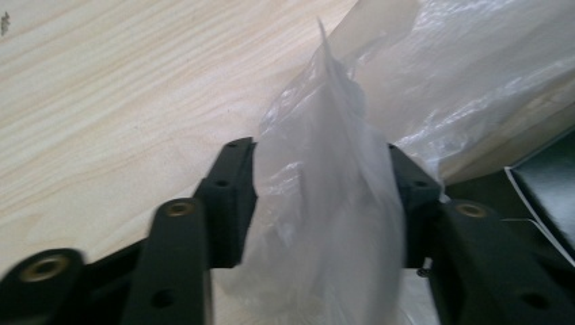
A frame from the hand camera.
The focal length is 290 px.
Q1. I wonder if the spot at pixel (232, 203) is further away from the camera than the spot at pixel (125, 195).
A1. No

Q2. Is it more than 10 cm from the camera to the spot at pixel (322, 53)?
A2. Yes

Q3. How much distance separates the camera from the spot at pixel (243, 146) in centimeters? A rough figure will do. Leave out the unit.
A3. 10

Q4. Report the depth value at the spot at pixel (299, 222). Measure in centimeters. A rough figure will do. Leave out the unit.
A4. 14

Q5. What is the distance between the camera and the spot at pixel (233, 237) in centimeters? A rough figure will do. Leave out the unit.
A5. 8

Q6. Checking: how far is the spot at pixel (507, 100) from my camera right now in centimeters? A rough figure will do. Leave out the unit.
A6. 15

Q7. what is distance between the spot at pixel (507, 100) and the spot at pixel (125, 195)
Measure in centimeters. A rough figure will do. Leave out the unit.
A7. 20

